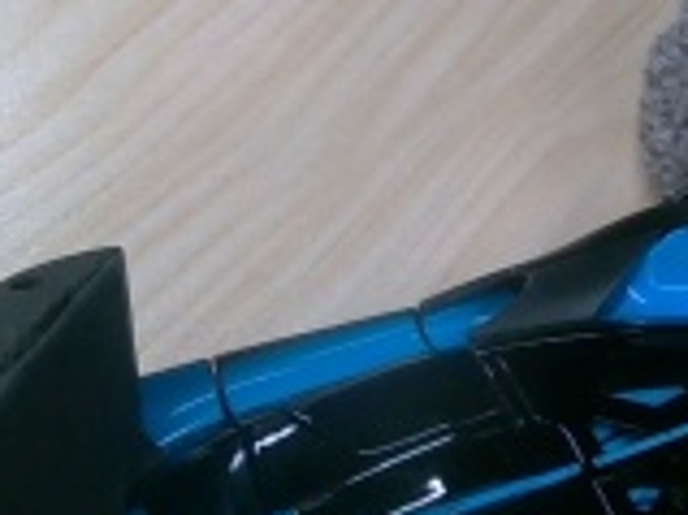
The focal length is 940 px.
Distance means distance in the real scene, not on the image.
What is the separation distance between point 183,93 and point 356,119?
0.03 m

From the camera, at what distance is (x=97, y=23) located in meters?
0.18

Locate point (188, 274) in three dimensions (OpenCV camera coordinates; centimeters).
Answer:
(-2.3, 0.3, 14.6)

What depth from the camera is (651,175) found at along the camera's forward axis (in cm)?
15.8

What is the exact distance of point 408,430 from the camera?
0.09 metres

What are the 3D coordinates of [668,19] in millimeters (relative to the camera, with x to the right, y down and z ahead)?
(68, -49, 189)

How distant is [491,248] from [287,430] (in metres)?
0.06

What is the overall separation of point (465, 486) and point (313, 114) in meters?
0.10

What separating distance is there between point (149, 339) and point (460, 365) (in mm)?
56

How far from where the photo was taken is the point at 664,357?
99mm

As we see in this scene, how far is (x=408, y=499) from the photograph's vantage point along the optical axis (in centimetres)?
8.8

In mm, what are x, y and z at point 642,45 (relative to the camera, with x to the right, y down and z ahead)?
(60, -43, 183)

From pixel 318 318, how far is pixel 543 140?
55mm

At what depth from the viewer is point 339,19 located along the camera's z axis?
0.18 metres

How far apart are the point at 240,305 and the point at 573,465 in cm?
6.6

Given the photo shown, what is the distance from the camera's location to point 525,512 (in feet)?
0.28

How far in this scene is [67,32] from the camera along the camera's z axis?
181 mm

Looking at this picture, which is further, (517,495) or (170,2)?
(170,2)

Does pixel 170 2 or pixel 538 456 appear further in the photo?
pixel 170 2

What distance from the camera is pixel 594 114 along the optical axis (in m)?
0.17
